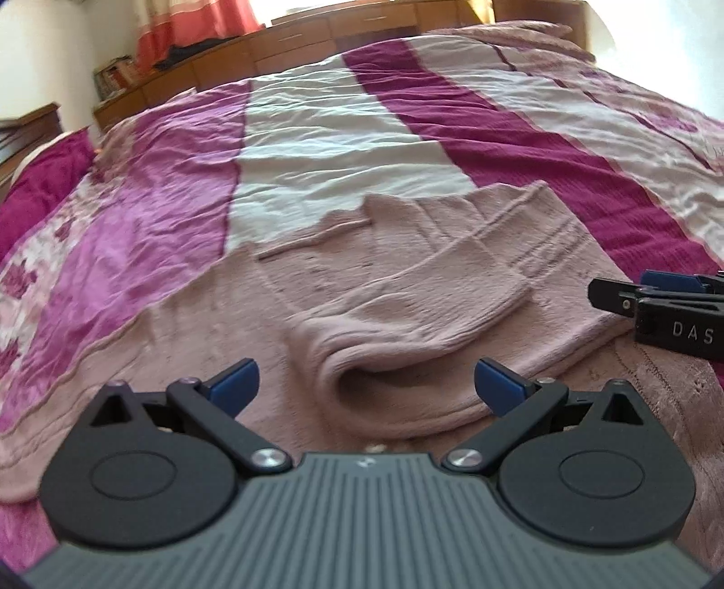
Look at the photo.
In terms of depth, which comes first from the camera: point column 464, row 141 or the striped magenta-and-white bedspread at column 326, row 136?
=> Point column 464, row 141
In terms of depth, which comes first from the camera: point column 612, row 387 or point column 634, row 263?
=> Point column 612, row 387
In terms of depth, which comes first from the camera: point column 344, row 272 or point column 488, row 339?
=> Point column 488, row 339
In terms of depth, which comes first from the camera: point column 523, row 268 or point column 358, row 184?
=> Point column 523, row 268
